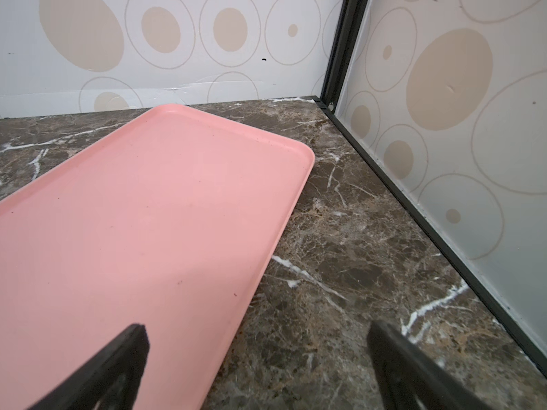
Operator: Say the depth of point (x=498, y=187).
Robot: 26.1 centimeters.
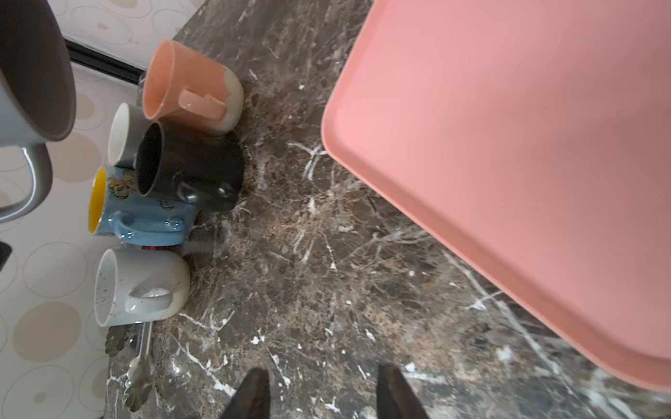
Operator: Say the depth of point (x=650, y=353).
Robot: 14.8 centimeters.
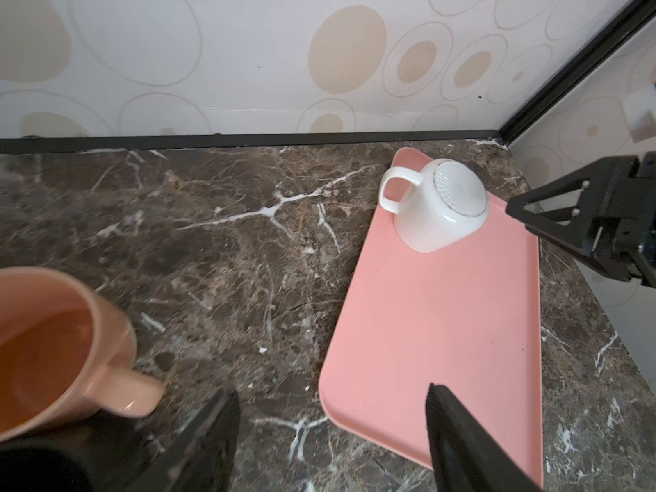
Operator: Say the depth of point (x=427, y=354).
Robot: 32.2 centimeters.
